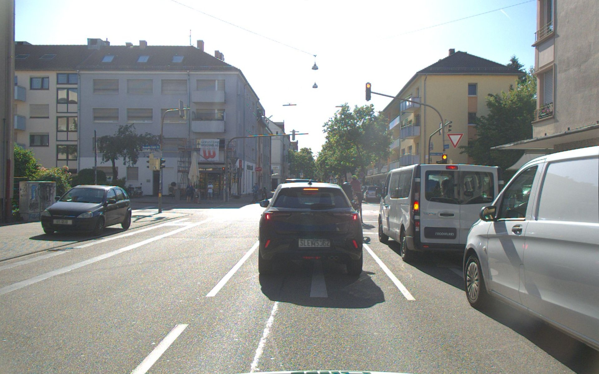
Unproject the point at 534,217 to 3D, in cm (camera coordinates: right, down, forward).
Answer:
(235, 32, 514)

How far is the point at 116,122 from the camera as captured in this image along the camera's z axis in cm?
5121

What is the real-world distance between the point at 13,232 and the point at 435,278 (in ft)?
42.5

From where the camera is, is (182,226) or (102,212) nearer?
(102,212)

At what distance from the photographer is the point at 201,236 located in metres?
15.0

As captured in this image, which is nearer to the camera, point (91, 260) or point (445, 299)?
point (445, 299)

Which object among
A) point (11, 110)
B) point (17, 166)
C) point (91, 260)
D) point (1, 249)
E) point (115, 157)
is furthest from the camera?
point (115, 157)

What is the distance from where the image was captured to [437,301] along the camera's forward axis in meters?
6.83

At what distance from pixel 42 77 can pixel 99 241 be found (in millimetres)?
44381

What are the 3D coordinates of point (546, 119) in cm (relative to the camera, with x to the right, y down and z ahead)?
(864, -219, 1800)

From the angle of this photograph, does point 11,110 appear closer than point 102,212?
No

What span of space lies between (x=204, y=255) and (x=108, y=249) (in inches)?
108

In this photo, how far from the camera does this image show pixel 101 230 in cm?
1512

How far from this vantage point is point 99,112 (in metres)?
51.1

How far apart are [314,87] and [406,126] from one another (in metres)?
23.6

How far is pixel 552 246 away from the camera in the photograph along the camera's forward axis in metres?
4.63

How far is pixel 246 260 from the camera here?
10.2 meters

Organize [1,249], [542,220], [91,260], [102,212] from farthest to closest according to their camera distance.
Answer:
[102,212] > [1,249] > [91,260] > [542,220]

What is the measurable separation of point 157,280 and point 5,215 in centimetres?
1264

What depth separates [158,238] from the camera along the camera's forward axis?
14.5 metres

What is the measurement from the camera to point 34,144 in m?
53.0

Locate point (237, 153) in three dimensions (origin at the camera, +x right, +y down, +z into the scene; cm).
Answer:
(-680, -300, 5124)

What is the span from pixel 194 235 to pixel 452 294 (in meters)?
9.67
